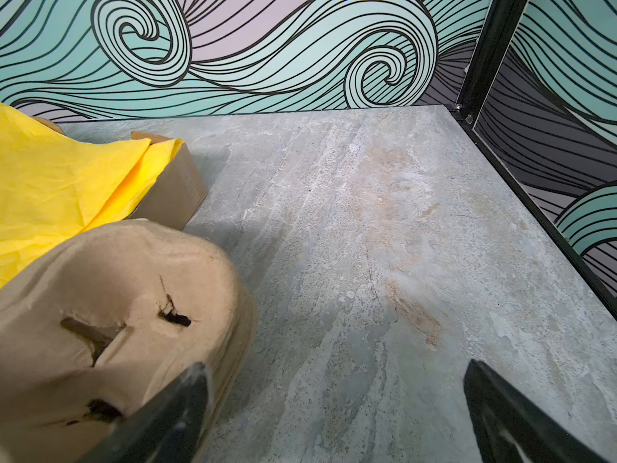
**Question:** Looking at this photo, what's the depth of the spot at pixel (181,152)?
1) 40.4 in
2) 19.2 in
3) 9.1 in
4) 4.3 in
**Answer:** 3

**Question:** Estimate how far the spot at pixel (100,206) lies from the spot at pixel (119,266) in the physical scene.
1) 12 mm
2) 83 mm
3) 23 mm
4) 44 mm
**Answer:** 2

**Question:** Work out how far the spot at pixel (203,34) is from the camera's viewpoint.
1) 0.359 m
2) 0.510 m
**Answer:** 1

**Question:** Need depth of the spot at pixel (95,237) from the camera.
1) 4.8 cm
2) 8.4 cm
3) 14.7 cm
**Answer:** 3

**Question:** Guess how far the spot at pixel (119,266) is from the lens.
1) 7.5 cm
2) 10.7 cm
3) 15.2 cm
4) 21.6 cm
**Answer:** 3

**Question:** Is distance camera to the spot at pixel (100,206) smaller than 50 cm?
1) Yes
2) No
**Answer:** 1

